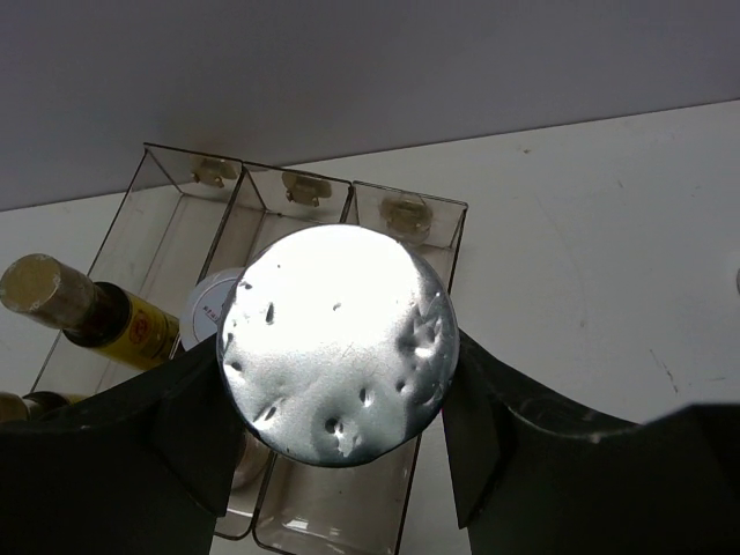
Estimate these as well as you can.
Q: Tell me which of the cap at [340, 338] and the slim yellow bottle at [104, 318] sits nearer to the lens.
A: Between the cap at [340, 338] and the slim yellow bottle at [104, 318], the one more in the foreground is the cap.
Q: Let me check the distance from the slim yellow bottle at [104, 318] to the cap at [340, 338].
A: The segment joining the slim yellow bottle at [104, 318] and the cap at [340, 338] has a length of 7.3 inches.
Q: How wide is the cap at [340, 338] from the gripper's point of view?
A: The true width of the cap at [340, 338] is 2.1 inches.
